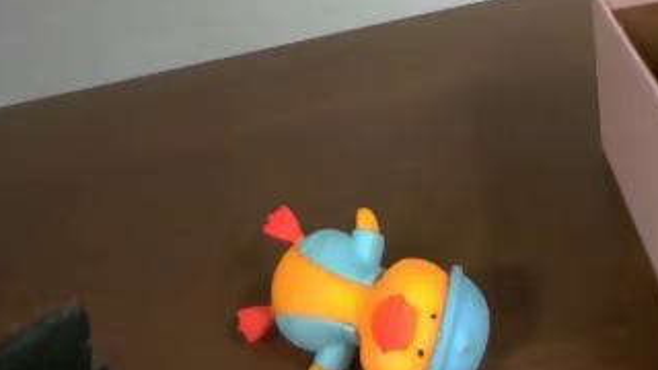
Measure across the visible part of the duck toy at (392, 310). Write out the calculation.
True span ≈ 9.7 cm
Opposite edges: (274, 275), (486, 338)
Span in the image = √((486 - 274)² + (338 - 275)²) = 221 px
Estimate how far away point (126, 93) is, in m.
0.593
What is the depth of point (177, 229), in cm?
40.9
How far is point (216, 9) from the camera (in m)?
0.594
